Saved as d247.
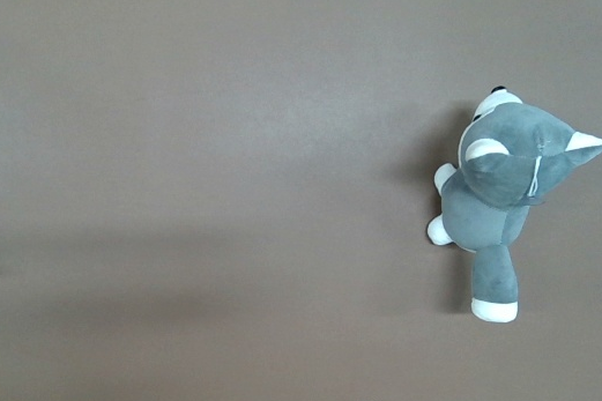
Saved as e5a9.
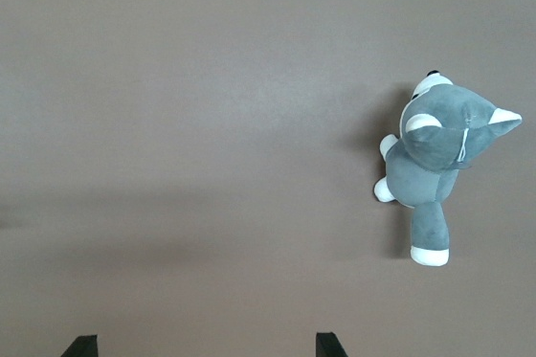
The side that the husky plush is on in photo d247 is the right.
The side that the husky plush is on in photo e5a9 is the right.
